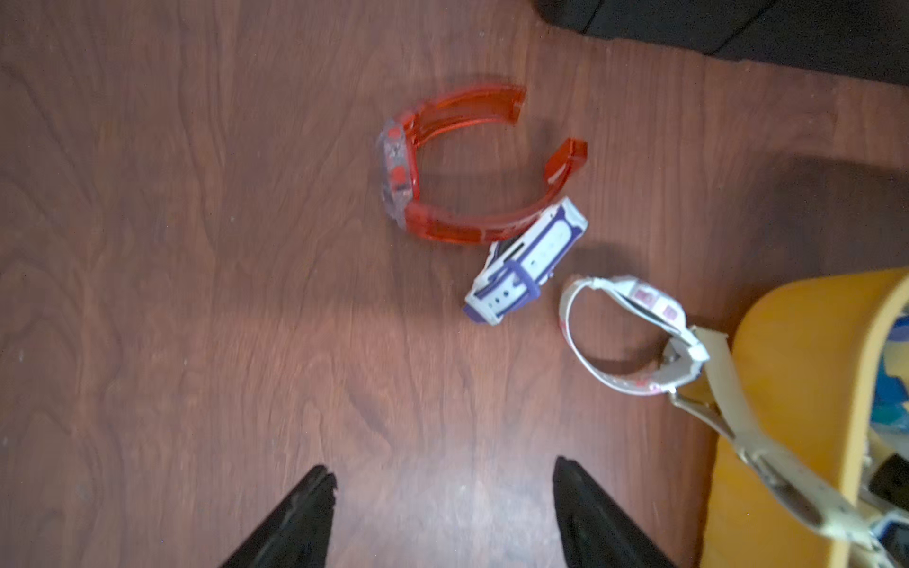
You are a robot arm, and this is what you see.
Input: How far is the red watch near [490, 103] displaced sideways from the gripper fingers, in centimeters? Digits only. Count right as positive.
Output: 2.2
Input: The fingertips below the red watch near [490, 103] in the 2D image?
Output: yes
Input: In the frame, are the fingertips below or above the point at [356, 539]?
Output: above
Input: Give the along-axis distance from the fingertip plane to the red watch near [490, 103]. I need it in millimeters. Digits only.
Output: 130
